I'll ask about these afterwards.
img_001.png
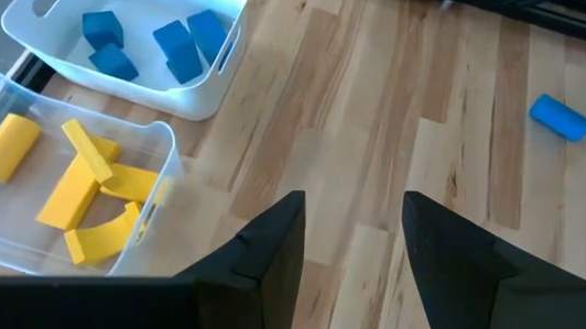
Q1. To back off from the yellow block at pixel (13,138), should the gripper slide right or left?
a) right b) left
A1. a

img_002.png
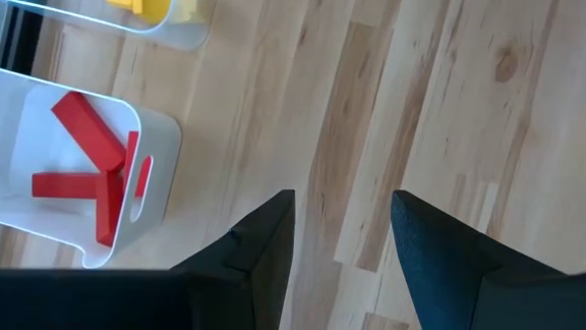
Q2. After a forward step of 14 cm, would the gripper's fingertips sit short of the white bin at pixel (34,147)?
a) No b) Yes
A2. b

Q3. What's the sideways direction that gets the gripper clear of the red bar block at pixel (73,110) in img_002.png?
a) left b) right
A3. b

